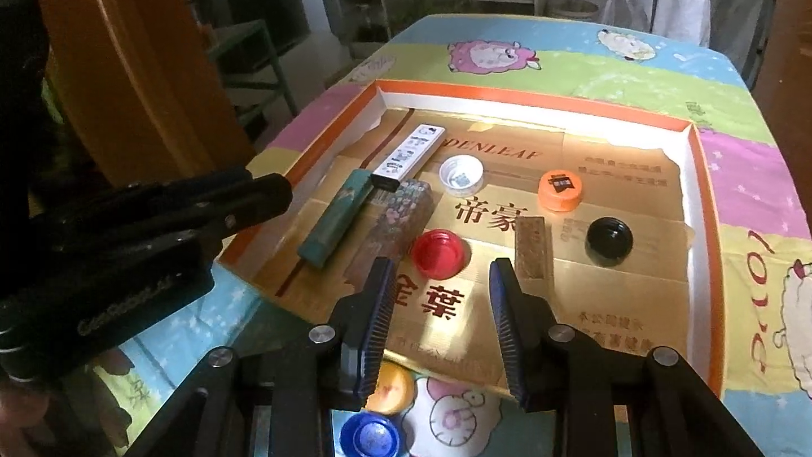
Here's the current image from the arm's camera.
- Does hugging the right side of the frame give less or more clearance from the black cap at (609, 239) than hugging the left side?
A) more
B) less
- B
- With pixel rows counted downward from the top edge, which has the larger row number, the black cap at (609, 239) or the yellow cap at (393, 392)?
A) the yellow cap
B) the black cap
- A
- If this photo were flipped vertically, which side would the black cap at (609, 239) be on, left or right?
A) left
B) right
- B
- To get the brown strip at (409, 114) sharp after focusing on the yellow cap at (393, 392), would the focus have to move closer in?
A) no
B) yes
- A
